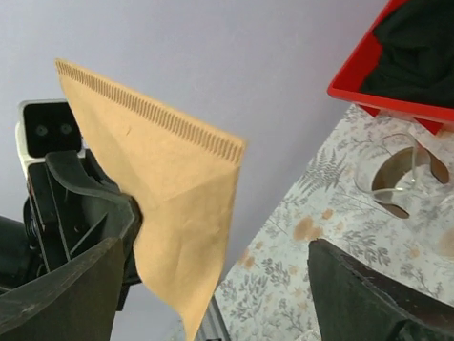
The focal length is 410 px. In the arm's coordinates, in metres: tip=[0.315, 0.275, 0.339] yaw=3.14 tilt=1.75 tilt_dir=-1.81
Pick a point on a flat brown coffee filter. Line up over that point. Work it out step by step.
Flat brown coffee filter: at (173, 190)
Spot straight below the gripper: right of the picture
Offset right in the picture ≈ -0.005 m
Offset up in the picture ≈ 0.026 m
Picture right, in the arm's axes = (cos(yaw), sin(yaw)) = (cos(3.14), sin(3.14)) = (-1.000, 0.002)
Picture up, in the arm's axes = (-sin(yaw), cos(yaw)) = (-0.002, -1.000)
Move = offset right × picture right + offset up × picture up = -0.005 × (-1.000, 0.002) + 0.026 × (-0.002, -1.000) = (0.005, -0.026) m
New position = tip + move = (0.315, 0.275) + (0.005, -0.026) = (0.320, 0.249) m
Length of the move = √(0.005² + (-0.026)²) = 0.026 m
Lined up to begin with (within 0.02 m)? 0.026 ≥ 0.02, so no
